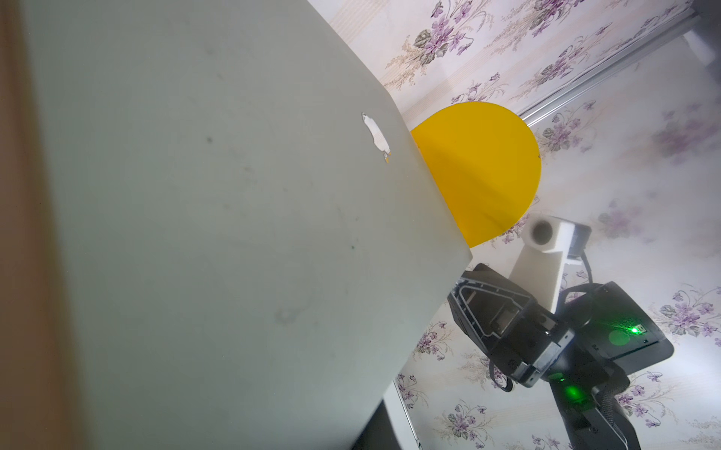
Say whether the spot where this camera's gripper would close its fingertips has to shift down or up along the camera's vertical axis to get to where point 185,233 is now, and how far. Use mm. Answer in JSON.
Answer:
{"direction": "up", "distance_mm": 48}

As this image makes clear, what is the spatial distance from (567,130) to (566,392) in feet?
2.034

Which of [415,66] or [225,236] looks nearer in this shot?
[225,236]

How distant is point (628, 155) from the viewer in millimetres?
587

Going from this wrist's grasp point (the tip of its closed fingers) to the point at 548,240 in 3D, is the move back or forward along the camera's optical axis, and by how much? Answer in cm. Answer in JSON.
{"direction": "forward", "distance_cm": 14.3}

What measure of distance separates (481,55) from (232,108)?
472 millimetres

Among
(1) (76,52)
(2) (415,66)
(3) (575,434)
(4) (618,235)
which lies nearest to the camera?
(1) (76,52)

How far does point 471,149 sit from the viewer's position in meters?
0.374

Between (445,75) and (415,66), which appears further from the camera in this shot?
(445,75)

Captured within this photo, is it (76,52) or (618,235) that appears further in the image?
(618,235)

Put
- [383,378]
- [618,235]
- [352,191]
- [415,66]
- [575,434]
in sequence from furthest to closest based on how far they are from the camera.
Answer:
1. [618,235]
2. [415,66]
3. [575,434]
4. [352,191]
5. [383,378]

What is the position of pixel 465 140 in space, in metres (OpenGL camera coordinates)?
(0.163, 0.115, -0.379)

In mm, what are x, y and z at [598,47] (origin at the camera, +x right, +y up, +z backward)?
(503, 341, -524)

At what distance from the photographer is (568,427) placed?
261 mm

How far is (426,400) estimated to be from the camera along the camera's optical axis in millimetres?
808

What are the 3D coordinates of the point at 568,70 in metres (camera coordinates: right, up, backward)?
(0.471, 0.315, -0.560)

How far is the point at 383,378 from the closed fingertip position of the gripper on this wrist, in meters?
0.019

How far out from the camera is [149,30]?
0.060 meters

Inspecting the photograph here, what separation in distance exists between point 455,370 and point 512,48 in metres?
0.778

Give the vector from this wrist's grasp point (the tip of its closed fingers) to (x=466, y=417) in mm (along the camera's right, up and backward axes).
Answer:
(328, -495, -654)

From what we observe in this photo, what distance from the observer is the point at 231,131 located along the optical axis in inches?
2.58

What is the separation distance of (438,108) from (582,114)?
1.378 feet

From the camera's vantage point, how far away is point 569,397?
0.267 metres

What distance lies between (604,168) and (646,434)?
0.574m

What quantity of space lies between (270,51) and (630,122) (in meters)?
0.839

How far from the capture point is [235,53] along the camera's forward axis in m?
0.084

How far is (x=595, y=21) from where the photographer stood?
0.449 m
